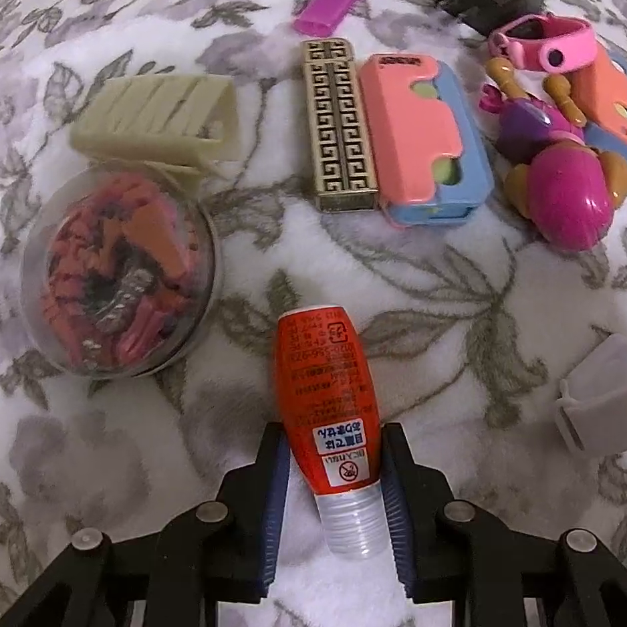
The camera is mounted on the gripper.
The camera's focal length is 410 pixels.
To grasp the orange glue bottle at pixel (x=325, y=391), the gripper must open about 2.6 cm.
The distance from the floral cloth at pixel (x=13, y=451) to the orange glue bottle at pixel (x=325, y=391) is 13.4 cm.
